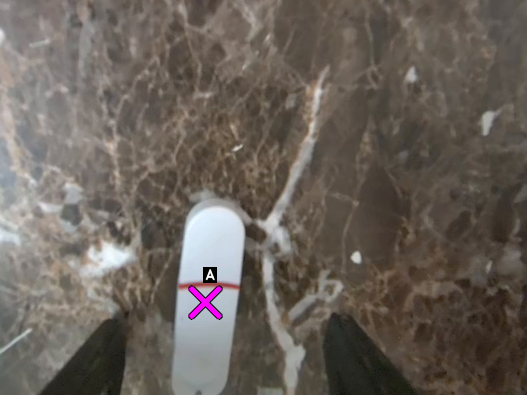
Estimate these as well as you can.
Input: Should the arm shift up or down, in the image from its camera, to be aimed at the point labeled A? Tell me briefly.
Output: Shift up, then it points at the point labeled A.
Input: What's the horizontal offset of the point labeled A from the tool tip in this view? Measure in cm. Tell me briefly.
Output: Roughly 0.7 centimeters left.
